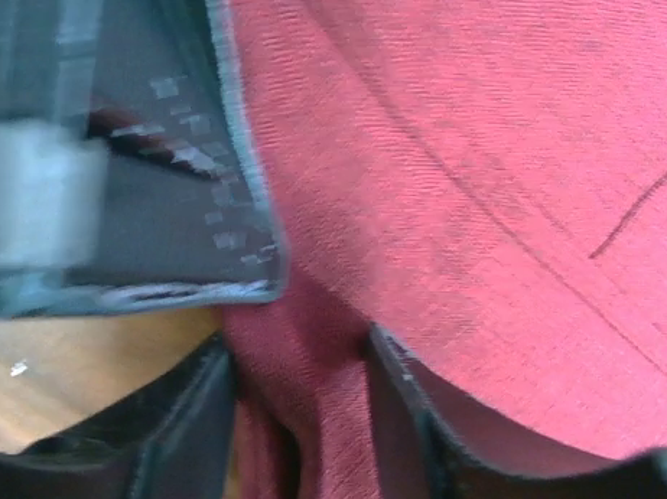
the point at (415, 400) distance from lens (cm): 9
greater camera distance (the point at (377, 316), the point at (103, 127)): point at (377, 316)
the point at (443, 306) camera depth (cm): 16
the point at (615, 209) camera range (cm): 17
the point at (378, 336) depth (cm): 13
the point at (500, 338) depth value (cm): 17
